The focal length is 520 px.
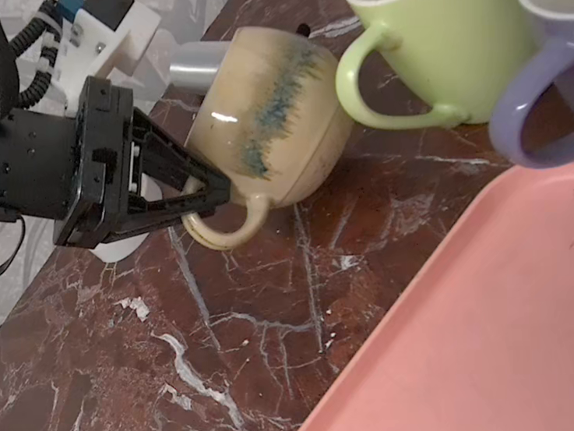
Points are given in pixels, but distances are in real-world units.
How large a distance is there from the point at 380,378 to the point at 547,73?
0.14 meters

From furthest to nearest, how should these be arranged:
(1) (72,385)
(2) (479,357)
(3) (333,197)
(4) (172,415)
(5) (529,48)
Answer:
(1) (72,385)
(3) (333,197)
(4) (172,415)
(5) (529,48)
(2) (479,357)

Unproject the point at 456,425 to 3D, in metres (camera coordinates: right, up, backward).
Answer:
(0.072, -0.090, -0.270)

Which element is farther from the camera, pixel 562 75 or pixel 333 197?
pixel 333 197

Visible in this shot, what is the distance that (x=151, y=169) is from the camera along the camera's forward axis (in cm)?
32.9

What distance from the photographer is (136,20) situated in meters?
0.33

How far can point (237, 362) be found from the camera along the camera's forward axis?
358 mm

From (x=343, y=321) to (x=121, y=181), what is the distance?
0.496 feet

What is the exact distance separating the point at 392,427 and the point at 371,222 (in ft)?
0.41

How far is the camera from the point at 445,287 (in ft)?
1.03

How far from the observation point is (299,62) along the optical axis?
32.8 cm

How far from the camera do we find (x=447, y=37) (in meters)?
0.31

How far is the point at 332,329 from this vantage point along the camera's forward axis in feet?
1.11

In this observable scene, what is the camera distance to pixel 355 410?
29.6 centimetres

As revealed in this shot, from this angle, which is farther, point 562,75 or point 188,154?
point 188,154

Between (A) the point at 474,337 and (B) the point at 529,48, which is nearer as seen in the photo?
(A) the point at 474,337

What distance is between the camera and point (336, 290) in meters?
0.35

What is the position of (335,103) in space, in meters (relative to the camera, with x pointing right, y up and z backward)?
(0.022, 0.057, -0.338)

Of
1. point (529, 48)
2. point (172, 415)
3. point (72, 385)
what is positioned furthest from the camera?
point (72, 385)

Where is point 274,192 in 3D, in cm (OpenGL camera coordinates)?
(-1.0, 1.2, -34.6)

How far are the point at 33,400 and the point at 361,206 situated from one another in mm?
336

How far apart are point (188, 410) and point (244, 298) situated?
3.31 inches

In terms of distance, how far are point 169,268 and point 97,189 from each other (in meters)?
0.21
